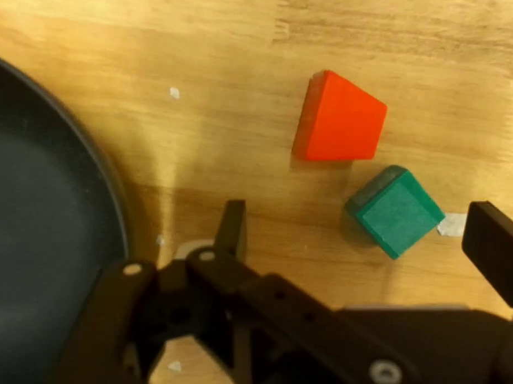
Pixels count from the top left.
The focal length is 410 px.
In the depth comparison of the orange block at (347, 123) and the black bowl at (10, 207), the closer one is the orange block.
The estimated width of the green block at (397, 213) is 3 cm.
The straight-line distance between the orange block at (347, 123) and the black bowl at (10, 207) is 17 cm.
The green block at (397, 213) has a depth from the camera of 20 cm.
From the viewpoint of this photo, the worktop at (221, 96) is 21 cm away.
